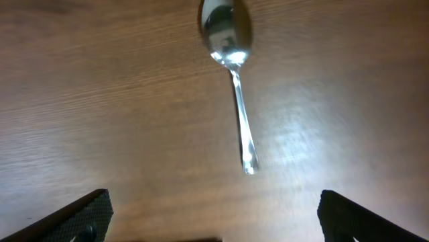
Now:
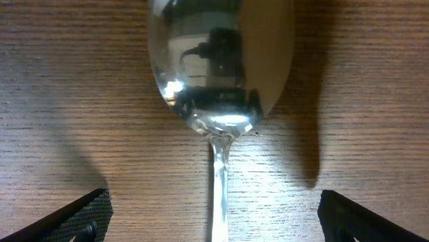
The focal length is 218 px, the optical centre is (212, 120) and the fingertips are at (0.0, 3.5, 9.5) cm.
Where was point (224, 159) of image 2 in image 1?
[238, 77]
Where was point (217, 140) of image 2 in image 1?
[232, 68]
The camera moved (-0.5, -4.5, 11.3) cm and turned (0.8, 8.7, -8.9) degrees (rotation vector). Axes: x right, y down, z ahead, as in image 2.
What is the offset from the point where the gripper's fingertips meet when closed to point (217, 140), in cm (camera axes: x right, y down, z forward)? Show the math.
In image 1: (232, 68)
Lens distortion: small
With the camera's turn undone = (232, 68) rotated by (-0.8, -8.7, 8.9) degrees = (206, 73)
Shift in y = 73 − 140 = -67 px
Pixels from centre = 73 − 120 = -47 px
Depth = (focal length × move down − pixels from centre × move ahead) / shift = (218 × (-4.5) − (-47) × 11.3) / (-67) = (-981 − (-531.1)) / (-67) = -449.9 / (-67) = 6.7 cm
Right of the camera = (x − centre x) × depth / focal length = (217 − 212) × 6.7 / 218 = 0.2 cm
Down from the camera = (y − centre y) × depth / focal length = (140 − 120) × 6.7 / 218 = 0.6 cm
From the fingertips = (right, down, depth) − fingertips = (0.2, 0.6, 6.7) − (0.0, 3.5, 9.5) = (0.2, -2.9, -2.8) cm
Between the fingers? no
